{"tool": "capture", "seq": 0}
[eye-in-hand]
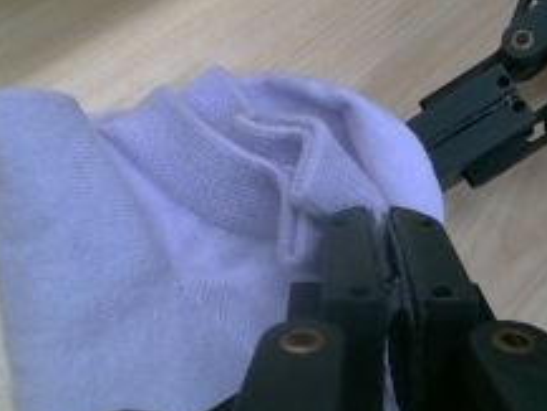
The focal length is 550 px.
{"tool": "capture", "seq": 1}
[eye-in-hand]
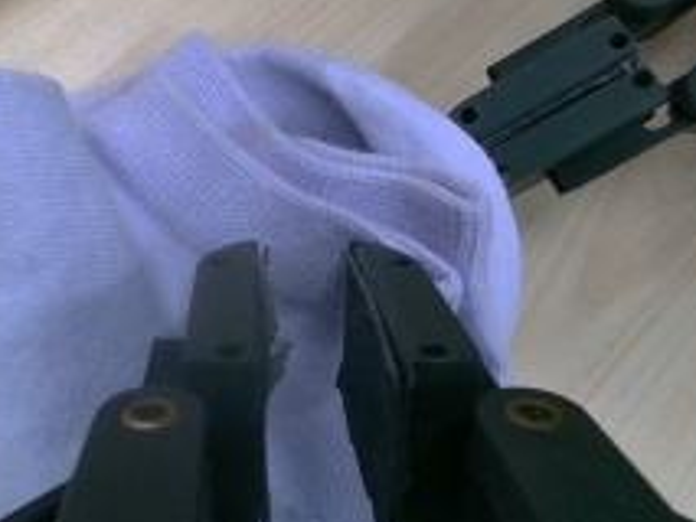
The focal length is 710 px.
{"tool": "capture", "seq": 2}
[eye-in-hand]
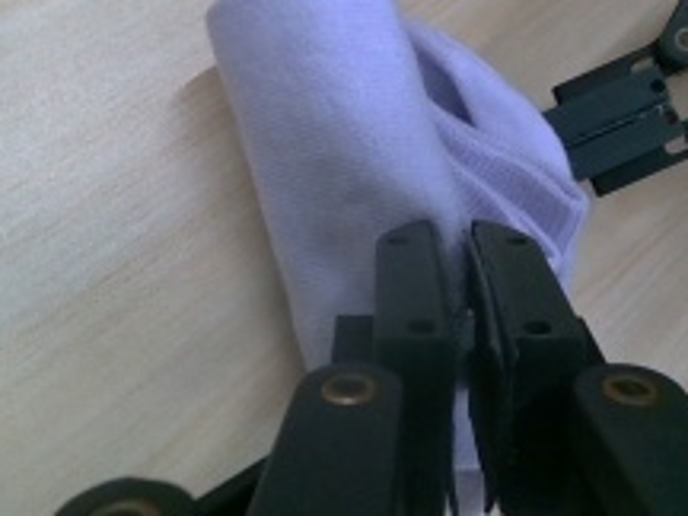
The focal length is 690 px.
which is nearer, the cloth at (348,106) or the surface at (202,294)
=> The cloth at (348,106)
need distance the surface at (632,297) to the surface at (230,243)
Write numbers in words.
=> Eleven centimetres
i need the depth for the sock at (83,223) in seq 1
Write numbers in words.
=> Nine centimetres
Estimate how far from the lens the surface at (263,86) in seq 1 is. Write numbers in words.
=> Twelve centimetres
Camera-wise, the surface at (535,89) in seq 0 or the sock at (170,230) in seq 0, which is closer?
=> The sock at (170,230) in seq 0
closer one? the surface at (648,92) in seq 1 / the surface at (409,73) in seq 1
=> The surface at (648,92) in seq 1
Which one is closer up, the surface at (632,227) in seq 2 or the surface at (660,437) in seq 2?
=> The surface at (660,437) in seq 2
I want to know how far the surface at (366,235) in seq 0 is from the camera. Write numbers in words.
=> Nine centimetres
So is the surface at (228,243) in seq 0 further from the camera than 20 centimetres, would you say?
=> No
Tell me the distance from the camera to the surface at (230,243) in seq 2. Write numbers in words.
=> Fifteen centimetres
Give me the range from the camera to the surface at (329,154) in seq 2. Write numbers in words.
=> Ten centimetres
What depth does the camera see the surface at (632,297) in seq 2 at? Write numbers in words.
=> Nineteen centimetres
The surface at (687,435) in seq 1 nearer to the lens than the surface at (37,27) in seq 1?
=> No
